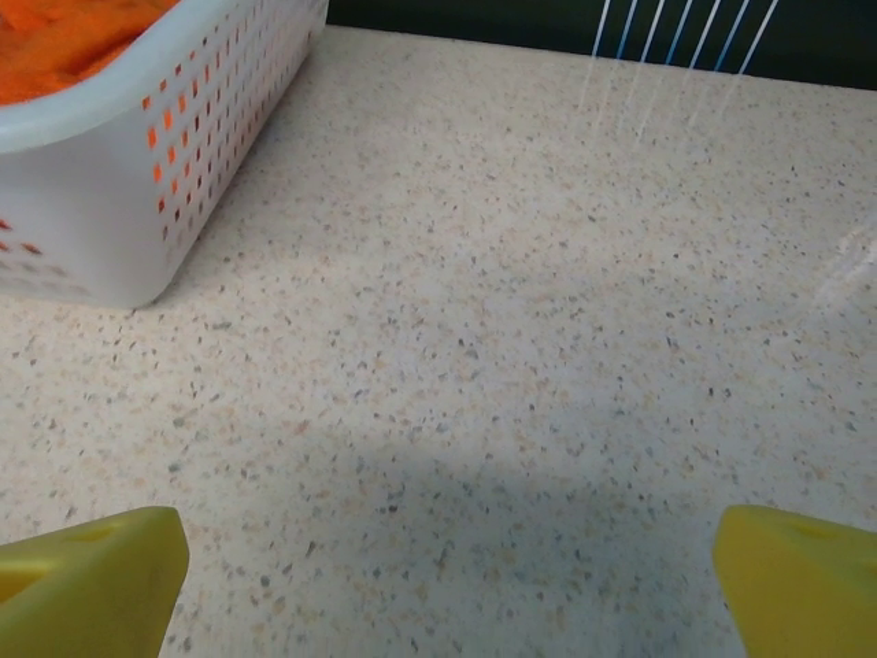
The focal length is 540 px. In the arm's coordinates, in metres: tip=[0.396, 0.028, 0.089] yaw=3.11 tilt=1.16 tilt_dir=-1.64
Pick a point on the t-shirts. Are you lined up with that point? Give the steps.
T-shirts: pixel (69, 33)
Spot straight below the gripper: (429, 632)
Offset right in the image ≈ -0.172 m
Offset up in the image ≈ 0.234 m
Image right, in the arm's axes = (cos(yaw), sin(yaw)) = (cos(3.11), sin(3.11)) = (-1.000, 0.032)
Image up, in the arm's axes = (-sin(yaw), cos(yaw)) = (-0.032, -1.000)
Move = offset right · image right + offset up · image up = -0.172 · (-1.000, 0.032) + 0.234 · (-0.032, -1.000) = (0.165, -0.240) m
Target = tip + move = (0.396, 0.028) + (0.165, -0.240) = (0.561, -0.212) m
Length of the move = √(0.165² + (-0.240)²) = 0.291 m
Lined up (within 0.02 m)? 0.291 ≥ 0.02, so no
